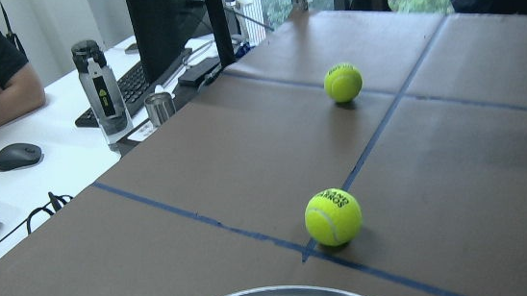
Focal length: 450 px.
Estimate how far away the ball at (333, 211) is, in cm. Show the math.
True size ≈ 6.9 cm
Edges: (333, 188), (333, 246)
Size in pixels = 246 − 188 = 58 px
Distance = focal length × true size / size in pixels = 450 × 6.9 / 58 = 53.5 cm
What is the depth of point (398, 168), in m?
0.650
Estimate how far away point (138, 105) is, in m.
1.099
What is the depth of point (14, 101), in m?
1.203
